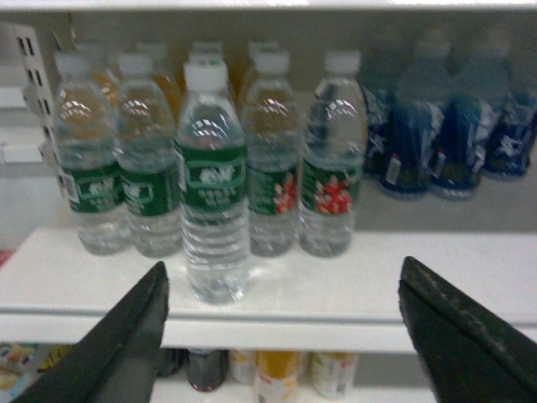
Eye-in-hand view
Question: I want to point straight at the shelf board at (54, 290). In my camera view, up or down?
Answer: down

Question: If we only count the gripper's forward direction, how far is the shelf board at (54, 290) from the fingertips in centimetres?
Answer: 20.6

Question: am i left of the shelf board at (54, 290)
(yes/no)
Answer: No

